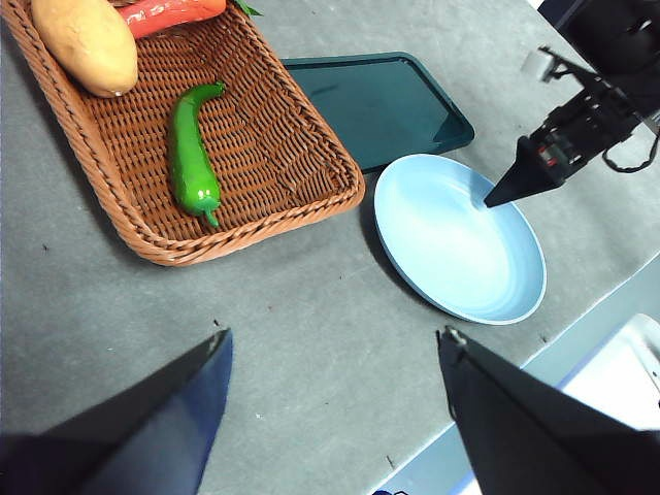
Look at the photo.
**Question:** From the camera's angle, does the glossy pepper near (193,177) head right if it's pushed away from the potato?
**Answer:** Yes

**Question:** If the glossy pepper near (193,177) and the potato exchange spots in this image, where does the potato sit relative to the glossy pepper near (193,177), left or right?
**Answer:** Right

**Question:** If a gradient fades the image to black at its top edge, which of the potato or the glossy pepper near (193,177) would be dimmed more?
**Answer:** The potato

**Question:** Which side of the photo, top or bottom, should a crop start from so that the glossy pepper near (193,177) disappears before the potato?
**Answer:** Bottom

